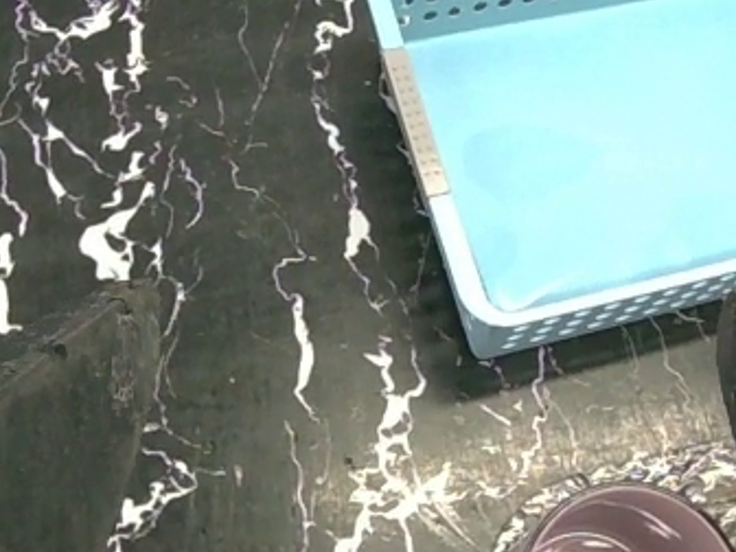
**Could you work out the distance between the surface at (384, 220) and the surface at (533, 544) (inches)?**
around 8.0 inches

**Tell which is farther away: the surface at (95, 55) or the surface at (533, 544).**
the surface at (95, 55)

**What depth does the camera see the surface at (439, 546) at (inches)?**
around 17.4 inches

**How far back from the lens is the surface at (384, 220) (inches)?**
around 19.7 inches

